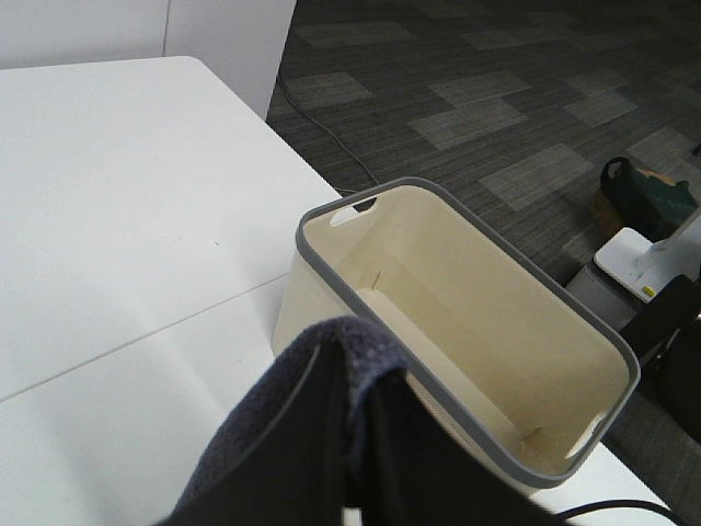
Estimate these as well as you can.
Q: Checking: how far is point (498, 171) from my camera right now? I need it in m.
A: Roughly 2.817 m.
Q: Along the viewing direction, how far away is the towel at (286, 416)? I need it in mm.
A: Roughly 86 mm.
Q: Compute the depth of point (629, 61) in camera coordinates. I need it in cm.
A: Roughly 494.5 cm.
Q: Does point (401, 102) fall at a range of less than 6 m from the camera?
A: Yes.
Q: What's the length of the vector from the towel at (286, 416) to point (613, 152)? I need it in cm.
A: Roughly 378.0 cm.
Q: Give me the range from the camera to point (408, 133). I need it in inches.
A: Roughly 111.1 in.
